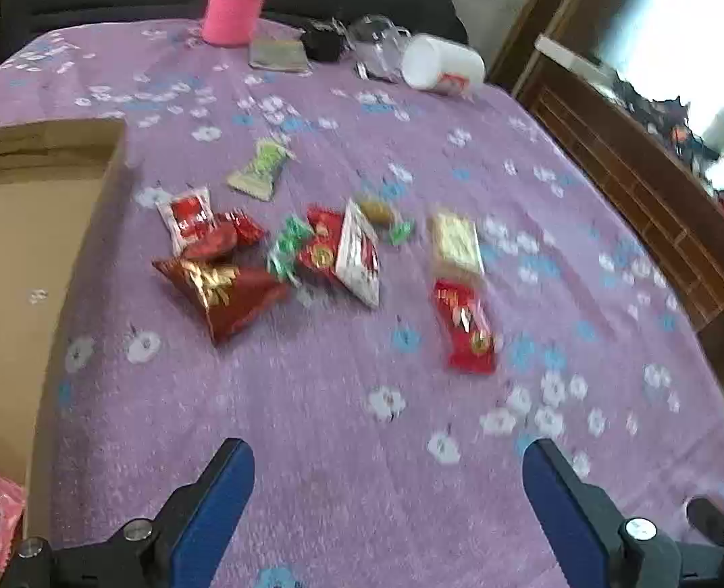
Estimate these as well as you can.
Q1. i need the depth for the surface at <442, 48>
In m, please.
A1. Roughly 0.524 m

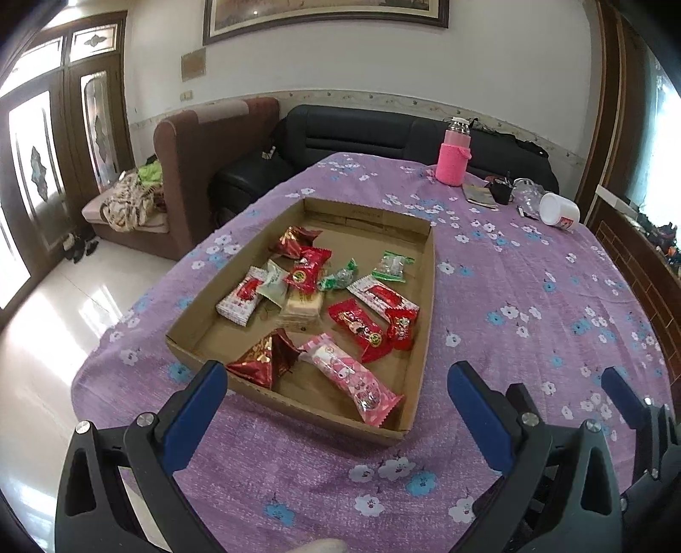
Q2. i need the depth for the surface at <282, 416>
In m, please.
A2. Roughly 0.177 m

